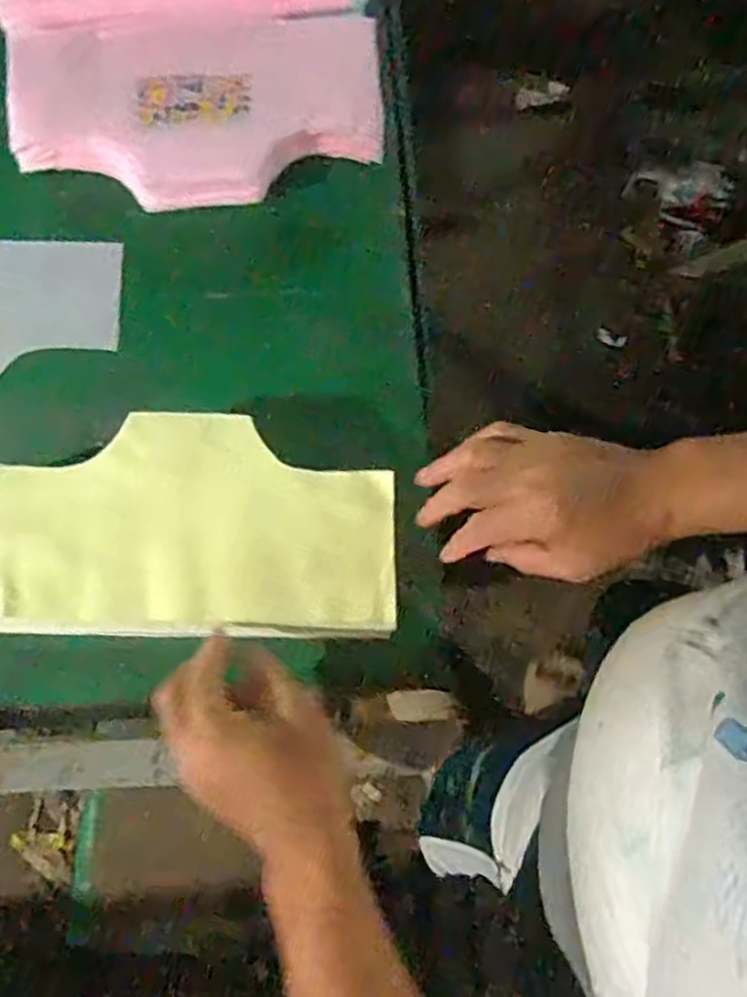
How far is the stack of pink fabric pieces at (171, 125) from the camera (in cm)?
64.7
